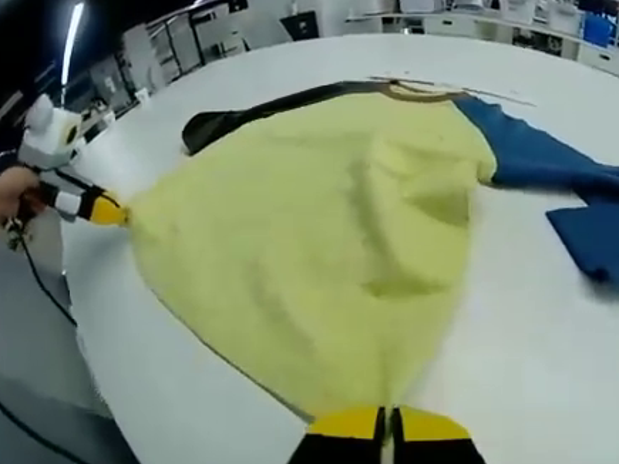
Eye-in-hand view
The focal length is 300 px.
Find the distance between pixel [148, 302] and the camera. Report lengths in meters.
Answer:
The camera is 0.231 meters from pixel [148, 302].
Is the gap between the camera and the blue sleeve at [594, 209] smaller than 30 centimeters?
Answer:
Yes
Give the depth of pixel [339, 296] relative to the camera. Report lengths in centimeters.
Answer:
Maybe 16.8 centimeters.
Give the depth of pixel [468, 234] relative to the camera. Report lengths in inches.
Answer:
About 7.3 inches from the camera.
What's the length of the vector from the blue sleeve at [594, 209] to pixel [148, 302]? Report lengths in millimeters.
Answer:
387 millimeters
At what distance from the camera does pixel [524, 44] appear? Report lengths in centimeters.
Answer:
I'd say 297.0 centimeters.
